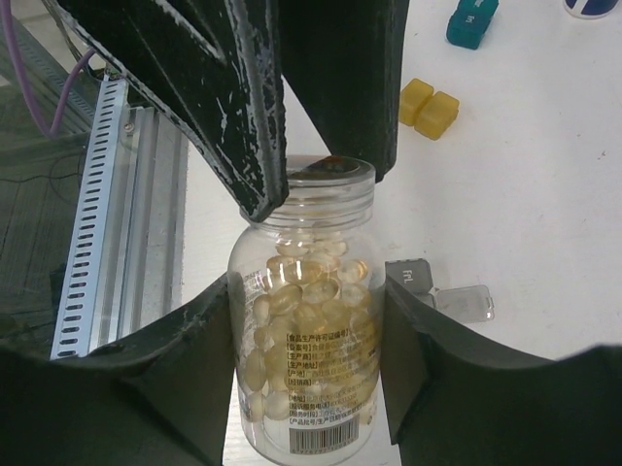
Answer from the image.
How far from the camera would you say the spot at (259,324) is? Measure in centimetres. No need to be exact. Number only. 11
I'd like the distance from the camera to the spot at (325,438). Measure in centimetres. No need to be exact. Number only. 11
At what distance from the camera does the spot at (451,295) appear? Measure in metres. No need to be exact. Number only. 0.30
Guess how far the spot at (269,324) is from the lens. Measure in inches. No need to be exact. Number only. 4
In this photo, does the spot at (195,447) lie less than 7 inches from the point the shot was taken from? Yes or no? Yes.
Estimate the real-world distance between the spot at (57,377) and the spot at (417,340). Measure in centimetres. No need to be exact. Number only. 7
